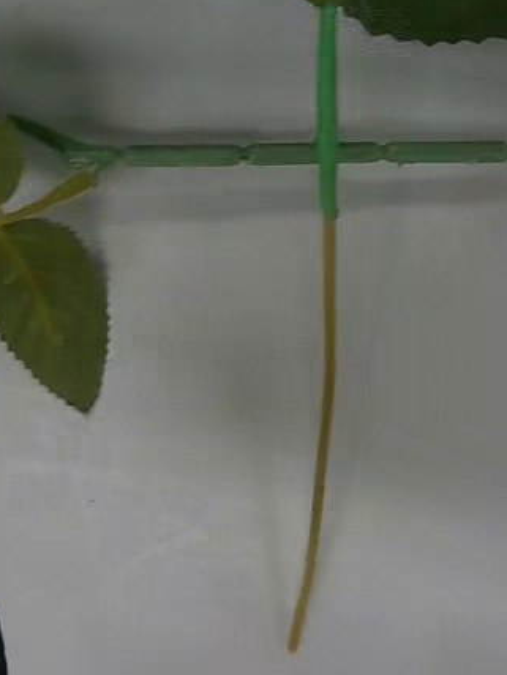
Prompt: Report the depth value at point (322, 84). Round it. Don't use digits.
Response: six inches

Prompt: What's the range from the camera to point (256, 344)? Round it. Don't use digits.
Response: seven inches

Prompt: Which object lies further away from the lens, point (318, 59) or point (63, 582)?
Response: point (63, 582)

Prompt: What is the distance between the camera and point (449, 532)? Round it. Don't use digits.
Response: seven inches

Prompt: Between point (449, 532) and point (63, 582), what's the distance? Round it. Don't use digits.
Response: five inches

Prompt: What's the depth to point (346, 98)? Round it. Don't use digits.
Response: six inches

